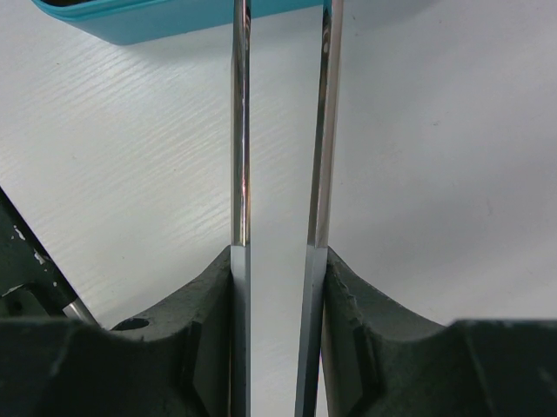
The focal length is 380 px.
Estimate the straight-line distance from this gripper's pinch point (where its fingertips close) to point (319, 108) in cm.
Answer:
10.8

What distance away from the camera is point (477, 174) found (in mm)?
225

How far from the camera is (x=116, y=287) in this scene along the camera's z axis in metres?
0.248

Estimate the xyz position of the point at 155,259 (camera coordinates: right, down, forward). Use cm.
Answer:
(-7.9, 3.3, 24.3)

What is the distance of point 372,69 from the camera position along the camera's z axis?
0.702ft

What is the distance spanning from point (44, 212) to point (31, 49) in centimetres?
9.7

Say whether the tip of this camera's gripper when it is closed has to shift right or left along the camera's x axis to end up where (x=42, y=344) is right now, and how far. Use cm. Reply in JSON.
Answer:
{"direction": "left", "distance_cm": 2.1}

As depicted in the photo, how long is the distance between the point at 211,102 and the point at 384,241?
0.443 feet

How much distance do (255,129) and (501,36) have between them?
0.486 feet

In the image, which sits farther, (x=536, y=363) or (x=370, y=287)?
(x=370, y=287)

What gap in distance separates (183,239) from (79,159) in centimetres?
7.9

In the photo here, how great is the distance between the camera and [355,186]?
229mm

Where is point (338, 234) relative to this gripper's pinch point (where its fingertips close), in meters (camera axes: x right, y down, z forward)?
(0.037, -0.001, 0.086)

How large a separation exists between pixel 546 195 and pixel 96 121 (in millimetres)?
276

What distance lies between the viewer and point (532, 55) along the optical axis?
0.688 ft

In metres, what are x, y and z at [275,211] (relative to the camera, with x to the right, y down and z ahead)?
(-0.002, 0.002, 0.233)

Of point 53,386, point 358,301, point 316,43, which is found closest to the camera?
point 53,386

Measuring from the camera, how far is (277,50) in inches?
8.41

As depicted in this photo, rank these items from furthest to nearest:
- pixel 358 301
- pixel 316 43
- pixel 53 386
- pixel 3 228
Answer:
1. pixel 3 228
2. pixel 316 43
3. pixel 358 301
4. pixel 53 386

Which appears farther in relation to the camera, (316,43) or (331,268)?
(316,43)

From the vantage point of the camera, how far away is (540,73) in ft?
0.694

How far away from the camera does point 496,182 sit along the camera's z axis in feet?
0.739

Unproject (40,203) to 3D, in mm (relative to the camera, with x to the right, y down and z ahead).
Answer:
(-150, -3, 237)

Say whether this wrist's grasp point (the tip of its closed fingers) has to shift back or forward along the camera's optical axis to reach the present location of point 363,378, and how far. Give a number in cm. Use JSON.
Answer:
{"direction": "back", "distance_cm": 9.3}

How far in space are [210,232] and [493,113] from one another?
0.184 meters

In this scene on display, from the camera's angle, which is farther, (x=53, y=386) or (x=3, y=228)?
(x=3, y=228)

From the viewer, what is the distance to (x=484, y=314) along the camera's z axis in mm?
244
